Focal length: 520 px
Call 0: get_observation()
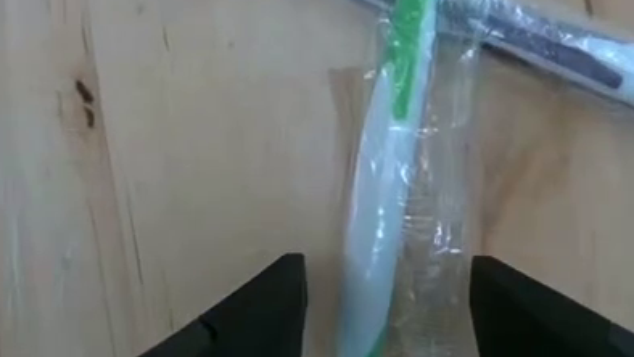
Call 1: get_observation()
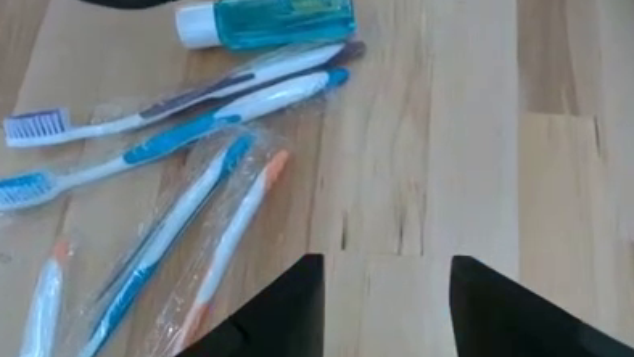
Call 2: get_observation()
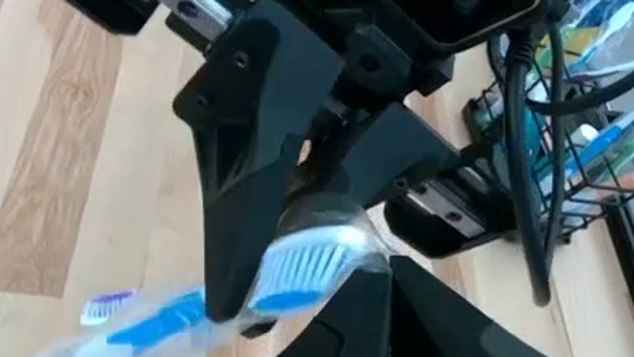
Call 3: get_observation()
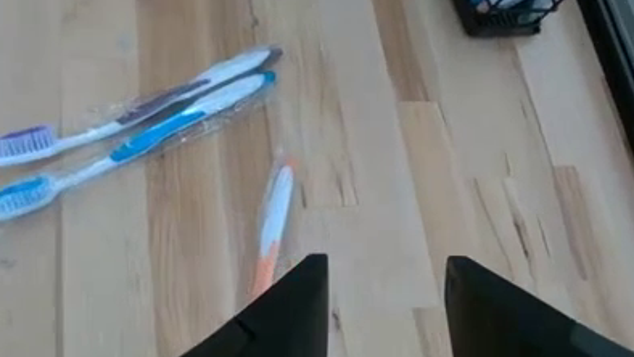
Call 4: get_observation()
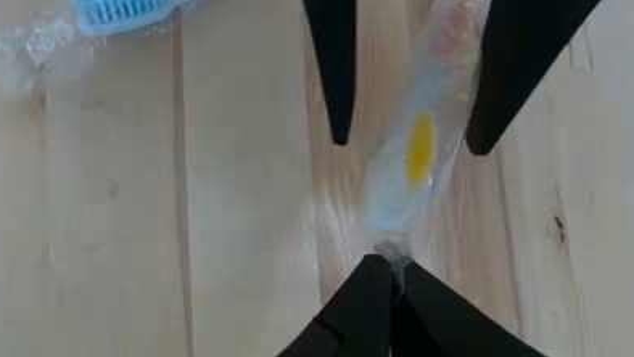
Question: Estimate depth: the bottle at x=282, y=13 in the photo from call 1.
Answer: The camera is 0.269 m from the bottle at x=282, y=13 in the photo from call 1.

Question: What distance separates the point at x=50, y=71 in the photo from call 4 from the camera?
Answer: 0.175 m or so.

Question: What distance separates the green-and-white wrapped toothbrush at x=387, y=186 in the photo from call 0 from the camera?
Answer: 0.111 m, roughly.

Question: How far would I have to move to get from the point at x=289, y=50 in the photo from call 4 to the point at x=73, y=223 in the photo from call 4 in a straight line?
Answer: approx 0.095 m

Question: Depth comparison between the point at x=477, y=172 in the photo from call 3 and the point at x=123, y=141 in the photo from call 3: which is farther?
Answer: The point at x=477, y=172 in the photo from call 3 is further away.

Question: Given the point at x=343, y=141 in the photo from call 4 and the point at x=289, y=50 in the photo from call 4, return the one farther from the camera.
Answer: The point at x=289, y=50 in the photo from call 4 is the farther one.

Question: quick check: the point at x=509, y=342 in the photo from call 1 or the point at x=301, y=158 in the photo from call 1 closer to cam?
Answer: The point at x=509, y=342 in the photo from call 1 is nearer the lens.

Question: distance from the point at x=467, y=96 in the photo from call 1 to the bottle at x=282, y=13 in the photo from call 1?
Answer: Approximately 0.104 m.

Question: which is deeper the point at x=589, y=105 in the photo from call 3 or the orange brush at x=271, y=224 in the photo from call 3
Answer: My answer is the point at x=589, y=105 in the photo from call 3.

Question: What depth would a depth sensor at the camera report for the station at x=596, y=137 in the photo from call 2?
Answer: Around 0.413 m.

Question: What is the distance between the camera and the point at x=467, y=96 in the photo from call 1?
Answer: 0.266 m from the camera.

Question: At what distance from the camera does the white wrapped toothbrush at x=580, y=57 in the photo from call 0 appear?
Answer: Its depth is about 0.119 m.

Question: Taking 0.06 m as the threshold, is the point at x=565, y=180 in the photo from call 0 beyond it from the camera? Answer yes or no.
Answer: yes

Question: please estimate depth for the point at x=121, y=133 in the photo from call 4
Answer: 0.177 m.

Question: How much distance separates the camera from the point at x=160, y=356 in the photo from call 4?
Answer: Its depth is about 0.167 m.

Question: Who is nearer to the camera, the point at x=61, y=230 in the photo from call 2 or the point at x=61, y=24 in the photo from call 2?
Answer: Closer: the point at x=61, y=230 in the photo from call 2

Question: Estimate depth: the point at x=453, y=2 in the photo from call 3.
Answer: Somewhere near 0.439 m.

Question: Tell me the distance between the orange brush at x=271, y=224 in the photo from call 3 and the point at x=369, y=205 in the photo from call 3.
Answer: ~0.069 m

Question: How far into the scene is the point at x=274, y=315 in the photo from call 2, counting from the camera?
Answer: 0.116 m from the camera.

